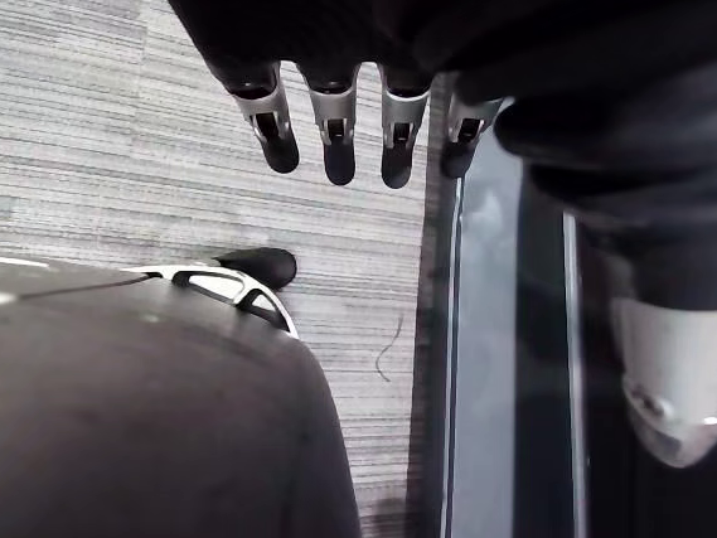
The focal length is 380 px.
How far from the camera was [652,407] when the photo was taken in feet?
0.293

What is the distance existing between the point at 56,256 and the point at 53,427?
53.6 cm

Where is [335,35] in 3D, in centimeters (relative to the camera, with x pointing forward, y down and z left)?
(7.4, -4.5, 0.4)

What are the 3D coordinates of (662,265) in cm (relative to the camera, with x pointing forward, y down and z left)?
(6.8, -0.1, -5.7)

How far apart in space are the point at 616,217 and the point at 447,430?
46.8cm

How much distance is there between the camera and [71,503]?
72 mm

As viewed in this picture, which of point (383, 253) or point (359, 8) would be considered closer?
point (359, 8)

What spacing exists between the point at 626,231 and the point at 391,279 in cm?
55.2

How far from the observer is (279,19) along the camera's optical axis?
0.071 meters

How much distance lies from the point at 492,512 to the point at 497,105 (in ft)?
1.772

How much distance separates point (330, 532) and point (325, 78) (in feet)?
0.377

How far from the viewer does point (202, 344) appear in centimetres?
15.0

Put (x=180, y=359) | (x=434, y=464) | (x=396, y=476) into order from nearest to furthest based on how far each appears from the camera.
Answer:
1. (x=180, y=359)
2. (x=434, y=464)
3. (x=396, y=476)

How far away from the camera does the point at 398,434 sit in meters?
0.594

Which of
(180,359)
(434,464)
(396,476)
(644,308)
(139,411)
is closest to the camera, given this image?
(644,308)

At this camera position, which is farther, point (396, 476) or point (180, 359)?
point (396, 476)

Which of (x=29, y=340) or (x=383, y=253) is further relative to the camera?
(x=383, y=253)

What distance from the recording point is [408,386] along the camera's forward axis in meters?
0.606

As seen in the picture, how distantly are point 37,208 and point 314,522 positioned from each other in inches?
23.29

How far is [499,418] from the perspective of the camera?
502 millimetres

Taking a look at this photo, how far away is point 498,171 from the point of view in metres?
0.545

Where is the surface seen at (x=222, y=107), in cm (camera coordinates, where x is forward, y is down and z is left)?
(57.8, -23.8, 19.9)

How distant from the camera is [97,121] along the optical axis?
1.758ft
